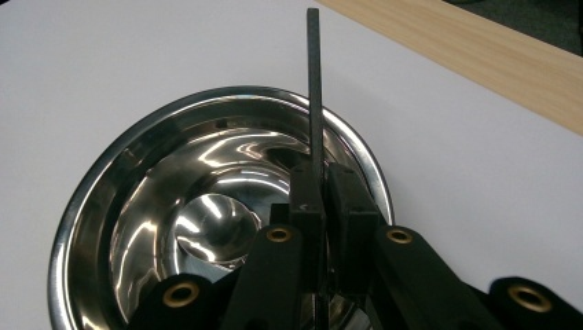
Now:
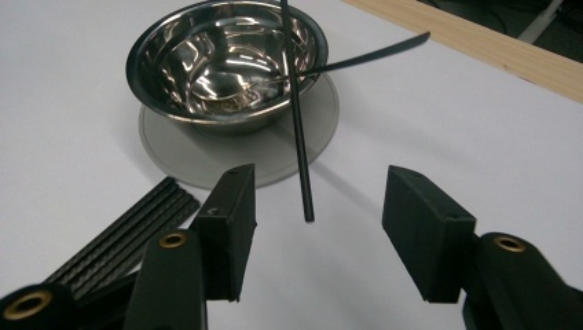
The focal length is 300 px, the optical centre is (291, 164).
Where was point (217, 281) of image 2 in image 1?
on the gripper
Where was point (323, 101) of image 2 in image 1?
hidden
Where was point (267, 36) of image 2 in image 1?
[287, 147]
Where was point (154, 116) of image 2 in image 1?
hidden
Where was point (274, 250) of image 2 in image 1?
out of view
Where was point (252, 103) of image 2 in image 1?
hidden
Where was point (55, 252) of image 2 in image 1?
out of view
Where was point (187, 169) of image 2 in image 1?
out of view
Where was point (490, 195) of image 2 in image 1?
out of view
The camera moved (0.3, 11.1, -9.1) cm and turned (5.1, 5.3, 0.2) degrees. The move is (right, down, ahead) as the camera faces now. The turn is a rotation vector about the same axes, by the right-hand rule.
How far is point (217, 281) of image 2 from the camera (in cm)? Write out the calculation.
Same point in image 1: it moves with the camera, so can't triangulate
Depth by eye ≈ 7.2 cm
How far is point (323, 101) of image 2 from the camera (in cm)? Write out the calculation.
Same point in image 1: hidden, so can't triangulate
Depth by eye ≈ 24.4 cm
